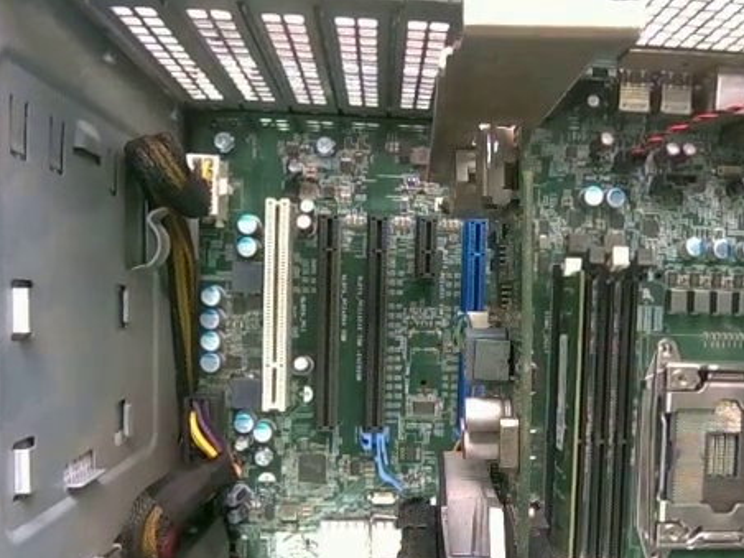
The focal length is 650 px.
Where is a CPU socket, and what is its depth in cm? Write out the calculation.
Pixel: (718, 458)
Endpoints: (717, 549), (722, 364)
Size in the image = √((722 − 717)² + (549 − 364)²) = 185 px
True size ≈ 8.3 cm
Depth = focal length × true size ÷ size in the image = 650 × 8.3 ÷ 185 = 29.2 cm
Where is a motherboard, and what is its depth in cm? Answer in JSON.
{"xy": [710, 262], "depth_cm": 28.7}
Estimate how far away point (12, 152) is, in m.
0.148
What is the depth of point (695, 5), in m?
0.209
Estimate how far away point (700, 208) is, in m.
0.286
